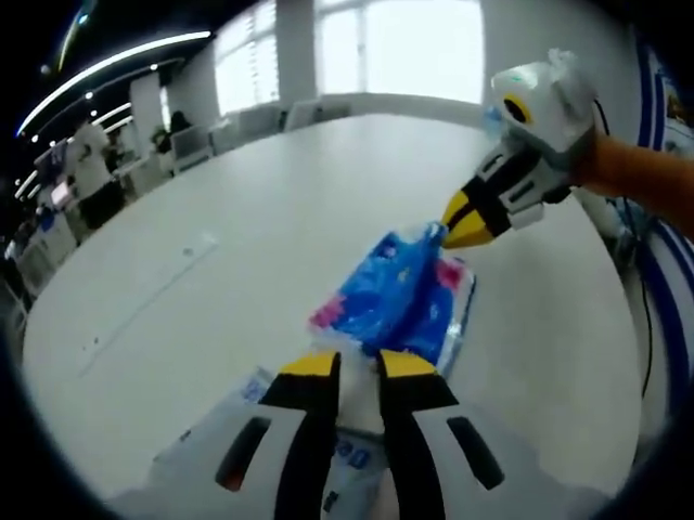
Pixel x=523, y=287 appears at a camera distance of 0.192 metres.
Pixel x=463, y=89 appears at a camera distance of 1.464 metres.
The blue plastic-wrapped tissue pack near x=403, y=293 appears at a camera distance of 0.163 metres.
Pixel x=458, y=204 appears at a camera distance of 0.194 metres.
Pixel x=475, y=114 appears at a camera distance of 1.541 metres.
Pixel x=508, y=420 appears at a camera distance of 0.100 metres.
